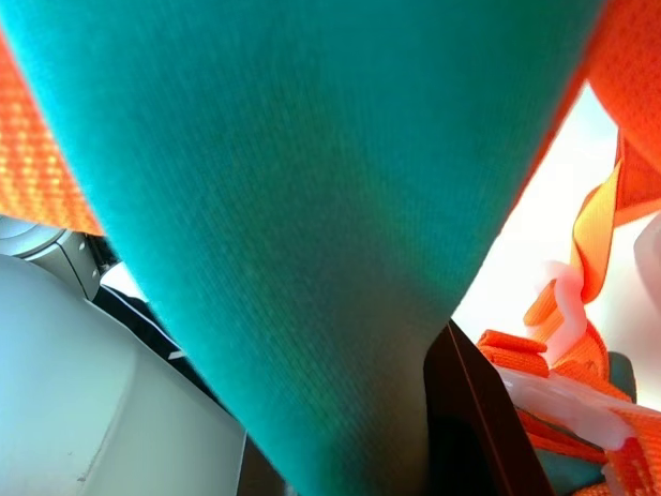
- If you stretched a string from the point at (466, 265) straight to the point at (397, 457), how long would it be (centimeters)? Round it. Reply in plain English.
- The actual distance between the point at (466, 265) and the point at (397, 457) is close to 3 cm.
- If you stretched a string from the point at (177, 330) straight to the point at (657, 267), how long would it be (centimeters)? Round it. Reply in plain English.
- The actual distance between the point at (177, 330) and the point at (657, 267) is close to 23 cm.
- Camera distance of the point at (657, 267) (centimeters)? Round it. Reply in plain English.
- The estimated depth of the point at (657, 267) from the camera is 20 cm.
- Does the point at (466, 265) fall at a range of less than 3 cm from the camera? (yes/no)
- No.
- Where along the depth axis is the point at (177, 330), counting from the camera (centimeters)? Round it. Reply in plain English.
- The z-distance from the camera to the point at (177, 330) is 5 cm.
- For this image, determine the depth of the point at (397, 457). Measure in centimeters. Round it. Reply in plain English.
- The camera sees the point at (397, 457) at a depth of 6 cm.
